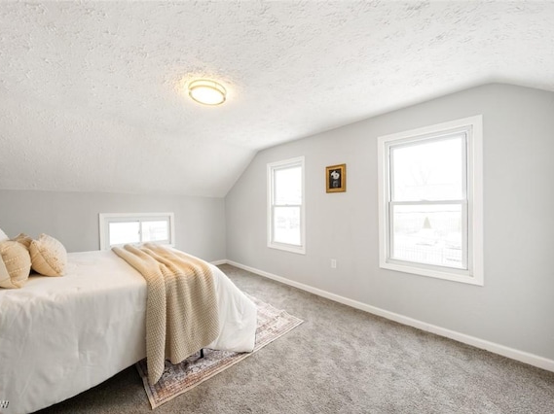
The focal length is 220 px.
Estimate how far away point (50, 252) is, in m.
1.61
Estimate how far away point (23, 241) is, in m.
1.85
